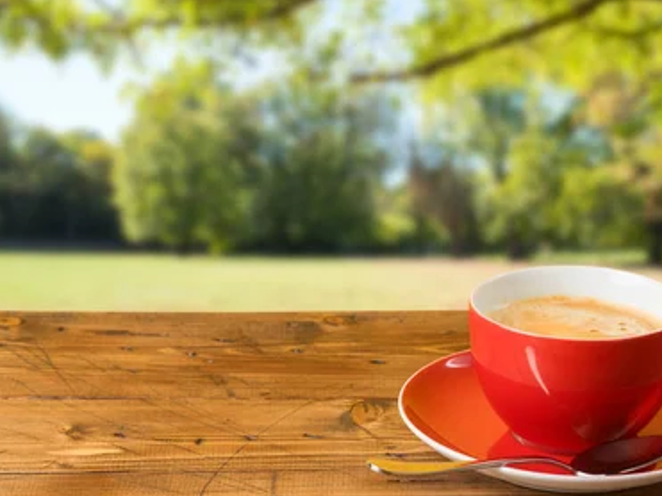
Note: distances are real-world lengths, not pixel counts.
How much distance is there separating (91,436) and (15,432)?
6 centimetres

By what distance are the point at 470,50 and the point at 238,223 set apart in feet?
13.3

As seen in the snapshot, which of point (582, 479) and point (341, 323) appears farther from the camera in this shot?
point (341, 323)

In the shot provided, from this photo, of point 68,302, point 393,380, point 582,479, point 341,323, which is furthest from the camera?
point 68,302

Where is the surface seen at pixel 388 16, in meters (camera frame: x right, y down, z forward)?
(0.32, -1.31, 4.67)

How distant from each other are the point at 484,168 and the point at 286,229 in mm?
1911

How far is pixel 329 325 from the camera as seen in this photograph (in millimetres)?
897

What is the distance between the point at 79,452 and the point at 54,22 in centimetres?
354

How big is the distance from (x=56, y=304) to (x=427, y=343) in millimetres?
6270

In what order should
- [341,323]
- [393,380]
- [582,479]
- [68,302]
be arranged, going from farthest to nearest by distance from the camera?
[68,302] → [341,323] → [393,380] → [582,479]

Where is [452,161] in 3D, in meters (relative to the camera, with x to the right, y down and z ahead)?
(1.10, -0.79, 7.46)

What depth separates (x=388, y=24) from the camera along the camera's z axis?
4.66 metres

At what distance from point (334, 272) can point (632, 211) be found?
2781mm

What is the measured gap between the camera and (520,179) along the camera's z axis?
7417mm

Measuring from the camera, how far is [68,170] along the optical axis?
23.8 feet

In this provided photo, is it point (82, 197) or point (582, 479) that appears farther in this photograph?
point (82, 197)

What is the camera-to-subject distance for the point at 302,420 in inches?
25.9

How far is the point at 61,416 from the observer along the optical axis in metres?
0.69

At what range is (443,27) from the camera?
4077 mm

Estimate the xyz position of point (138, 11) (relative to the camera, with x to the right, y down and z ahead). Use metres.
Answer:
(-0.90, -1.11, 3.95)

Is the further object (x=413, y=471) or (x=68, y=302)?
(x=68, y=302)

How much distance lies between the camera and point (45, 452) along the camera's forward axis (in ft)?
2.04

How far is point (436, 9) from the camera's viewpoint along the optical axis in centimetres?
416
